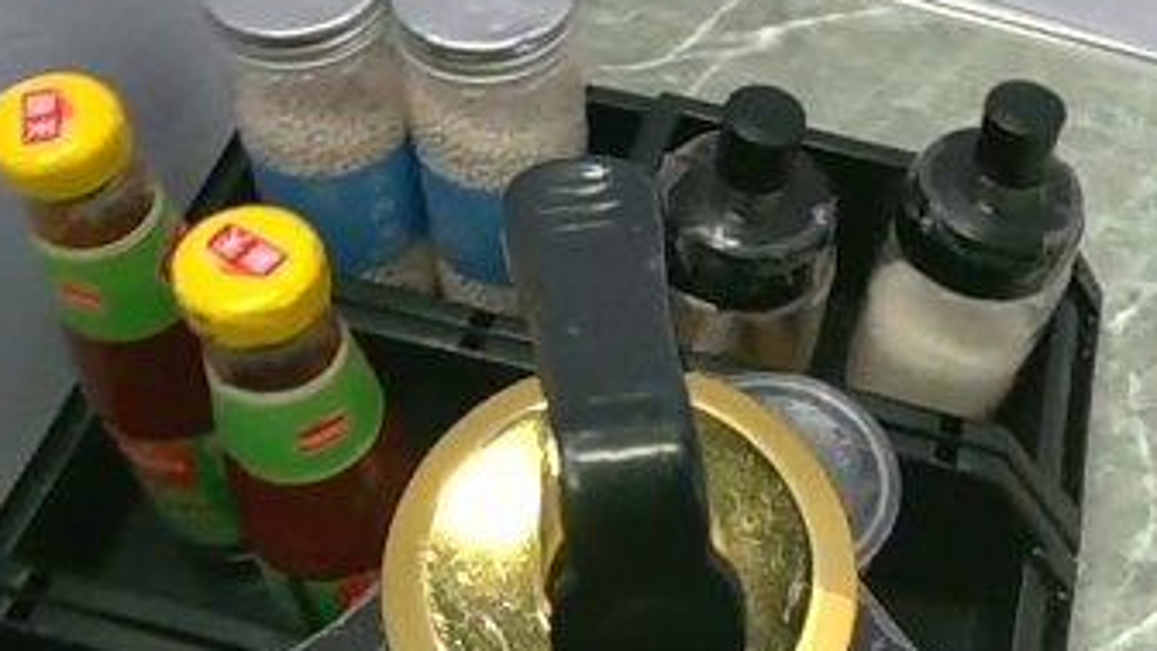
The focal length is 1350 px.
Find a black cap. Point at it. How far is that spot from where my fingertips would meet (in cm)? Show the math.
Where the fingertips would meet: at (647, 562), depth ≈ 14.9 cm
Black cap: at (762, 118), depth ≈ 39.3 cm
Ahead = object depth - fingertip depth = 39.3 - 14.9 = 24.4 cm
Right of the fingertips ≈ 2.4 cm
Down from the fingertips ≈ -10.0 cm
Straight-line distance = √(ahead² + right² + down²) = √(24.4² + 2.4² + (-10.0)²) = 26.5 cm
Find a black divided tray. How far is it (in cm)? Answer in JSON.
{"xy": [80, 632], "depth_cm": 36.7}
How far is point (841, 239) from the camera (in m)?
0.510
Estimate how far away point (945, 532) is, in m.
0.433
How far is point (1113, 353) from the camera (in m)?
0.538
